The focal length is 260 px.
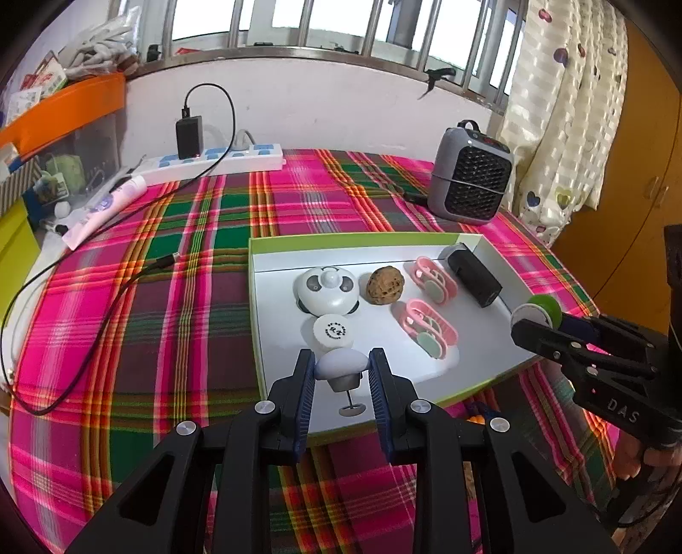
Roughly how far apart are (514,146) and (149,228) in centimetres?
83.3

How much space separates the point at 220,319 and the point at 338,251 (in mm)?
110

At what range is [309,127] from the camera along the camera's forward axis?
47.9 centimetres

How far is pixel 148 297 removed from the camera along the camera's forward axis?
0.176 m

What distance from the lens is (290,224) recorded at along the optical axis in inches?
10.58

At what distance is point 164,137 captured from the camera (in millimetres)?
384

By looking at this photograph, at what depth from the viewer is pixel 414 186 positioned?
0.416 m

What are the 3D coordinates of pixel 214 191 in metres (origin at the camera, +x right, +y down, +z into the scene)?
(-0.169, -0.131, 0.304)

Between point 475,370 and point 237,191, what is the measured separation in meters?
0.331

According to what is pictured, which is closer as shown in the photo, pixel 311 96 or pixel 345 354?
pixel 345 354

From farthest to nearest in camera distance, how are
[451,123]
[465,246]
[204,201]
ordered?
[451,123], [204,201], [465,246]

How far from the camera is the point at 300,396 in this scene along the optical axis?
3.33 inches

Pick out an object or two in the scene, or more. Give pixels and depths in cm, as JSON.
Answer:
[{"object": "black box", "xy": [473, 277], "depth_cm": 22.4}, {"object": "small mushroom-shaped knob", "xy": [341, 365], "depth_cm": 10.9}, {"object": "walnut", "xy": [385, 284], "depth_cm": 19.1}, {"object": "panda-faced gadget", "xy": [327, 291], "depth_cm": 18.6}, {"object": "white round cap", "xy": [335, 330], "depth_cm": 16.1}, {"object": "white tray", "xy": [478, 362], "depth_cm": 18.2}]

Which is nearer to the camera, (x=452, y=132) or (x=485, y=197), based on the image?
(x=452, y=132)

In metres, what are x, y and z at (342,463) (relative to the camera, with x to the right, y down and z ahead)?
(0.001, 0.097, 0.124)

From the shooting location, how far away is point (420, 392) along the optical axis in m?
0.160

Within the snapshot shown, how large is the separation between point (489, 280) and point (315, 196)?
0.742ft

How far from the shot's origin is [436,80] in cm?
43.8
